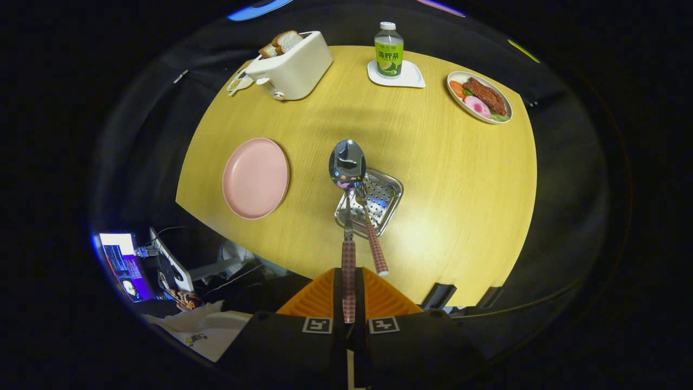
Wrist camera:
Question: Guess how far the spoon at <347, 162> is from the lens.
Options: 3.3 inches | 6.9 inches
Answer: 6.9 inches

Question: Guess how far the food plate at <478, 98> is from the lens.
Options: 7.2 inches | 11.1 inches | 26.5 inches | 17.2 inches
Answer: 11.1 inches

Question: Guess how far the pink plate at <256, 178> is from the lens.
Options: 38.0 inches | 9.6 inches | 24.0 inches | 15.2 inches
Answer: 15.2 inches

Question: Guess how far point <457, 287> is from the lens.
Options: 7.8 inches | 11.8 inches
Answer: 11.8 inches

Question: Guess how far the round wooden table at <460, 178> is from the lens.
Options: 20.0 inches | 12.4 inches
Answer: 12.4 inches

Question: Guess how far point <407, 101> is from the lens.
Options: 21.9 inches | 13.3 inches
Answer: 13.3 inches

